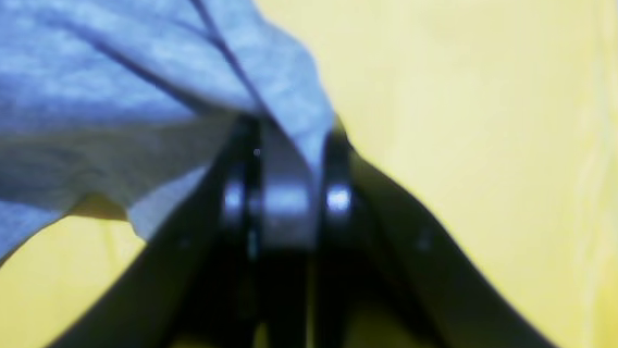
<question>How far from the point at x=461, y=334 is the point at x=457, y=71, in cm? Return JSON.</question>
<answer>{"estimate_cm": 21.4}</answer>
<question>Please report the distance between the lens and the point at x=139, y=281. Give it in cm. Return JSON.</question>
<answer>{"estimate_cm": 7.5}</answer>
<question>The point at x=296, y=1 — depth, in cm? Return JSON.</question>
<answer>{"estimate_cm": 24.3}</answer>
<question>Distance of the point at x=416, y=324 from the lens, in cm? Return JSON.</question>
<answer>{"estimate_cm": 7.0}</answer>
